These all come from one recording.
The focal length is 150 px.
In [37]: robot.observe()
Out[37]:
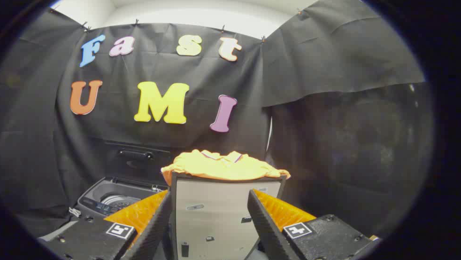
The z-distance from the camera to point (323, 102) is 66 cm.
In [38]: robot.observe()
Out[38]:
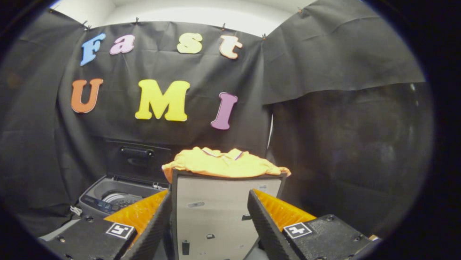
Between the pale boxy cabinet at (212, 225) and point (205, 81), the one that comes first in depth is the pale boxy cabinet at (212, 225).
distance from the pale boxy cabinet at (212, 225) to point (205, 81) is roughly 98 cm
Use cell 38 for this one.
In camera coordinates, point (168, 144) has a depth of 98 cm.
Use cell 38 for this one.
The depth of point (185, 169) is 41 cm.
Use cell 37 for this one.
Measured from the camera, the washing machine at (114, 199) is 52 cm away.
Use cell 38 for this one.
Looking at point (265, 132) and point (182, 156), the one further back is point (265, 132).
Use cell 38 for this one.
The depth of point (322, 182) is 63 cm.
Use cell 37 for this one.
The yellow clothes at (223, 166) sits 51 cm from the camera.
